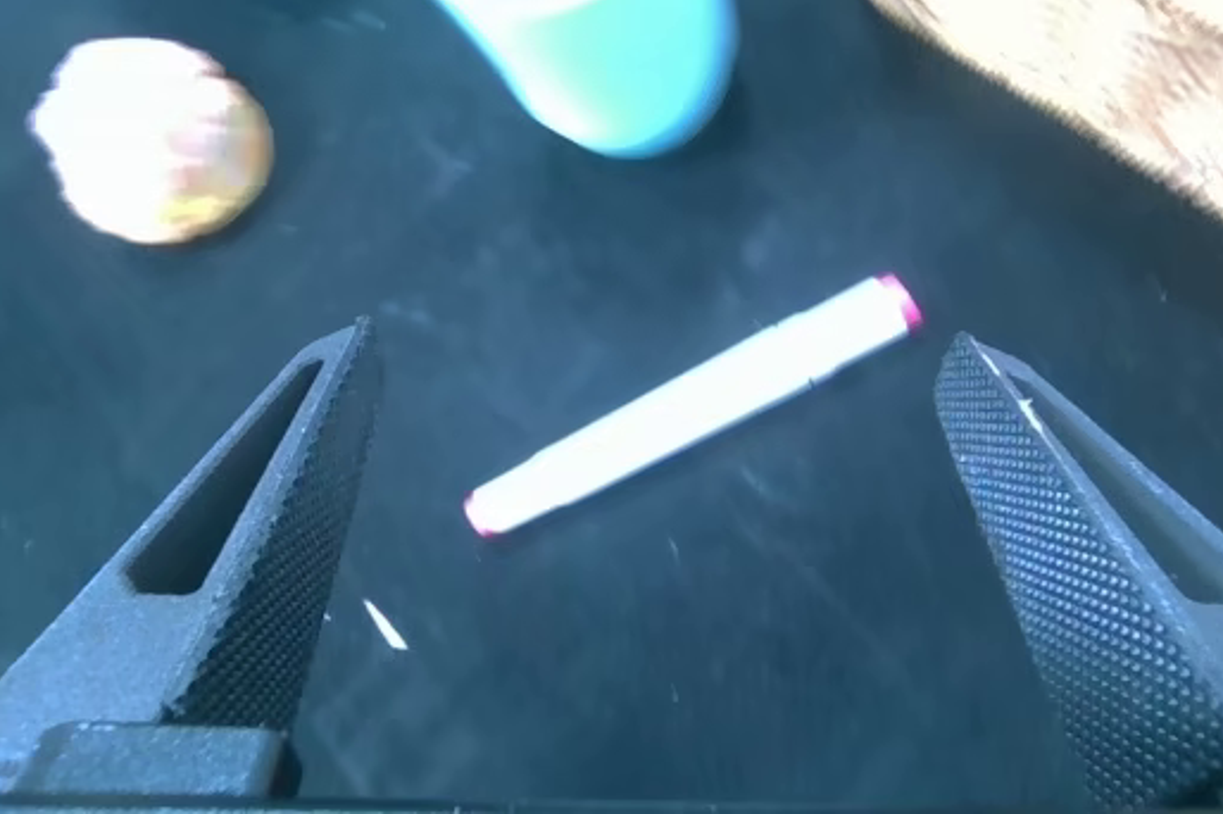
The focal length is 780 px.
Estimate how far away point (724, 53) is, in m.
0.249
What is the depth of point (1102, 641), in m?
0.088
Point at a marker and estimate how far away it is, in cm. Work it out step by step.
Pixel: (774, 365)
Endpoints: (468, 517), (909, 297)
Size in the image = sqrt((909 - 468)^2 + (517 - 297)^2) = 493 px
Real size: about 15.5 cm
Distance from the camera = focal length * real size / size in the image = 780 * 15.5 / 493 = 24.5 cm
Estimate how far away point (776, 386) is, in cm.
23.8
